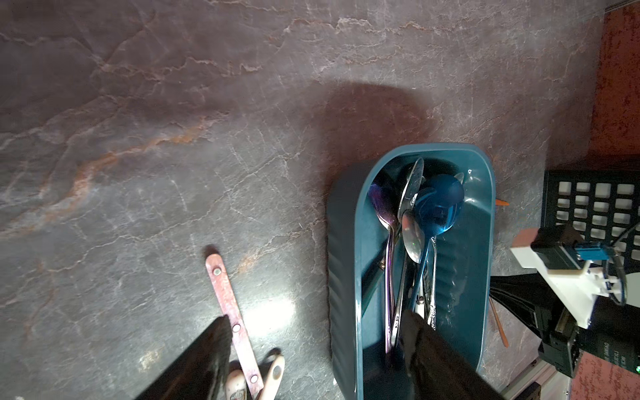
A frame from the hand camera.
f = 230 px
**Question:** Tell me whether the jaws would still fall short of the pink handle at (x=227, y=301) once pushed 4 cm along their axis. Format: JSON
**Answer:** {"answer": true}

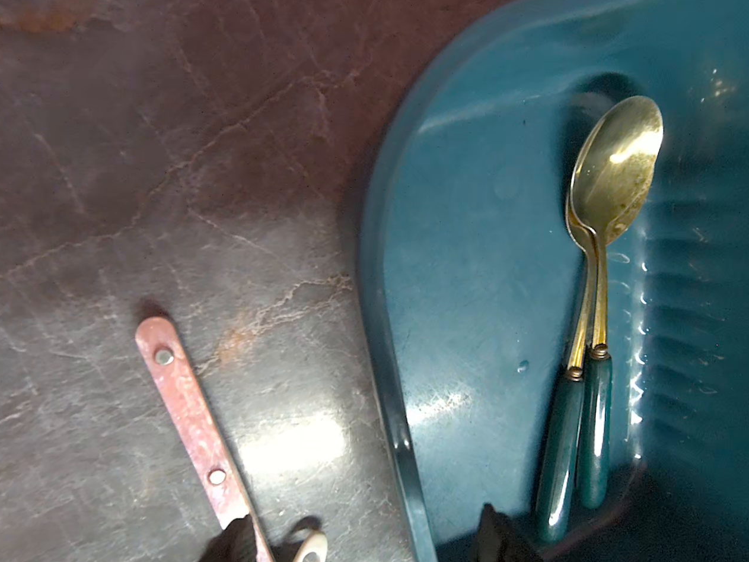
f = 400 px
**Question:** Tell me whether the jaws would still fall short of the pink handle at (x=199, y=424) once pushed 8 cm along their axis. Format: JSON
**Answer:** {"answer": false}

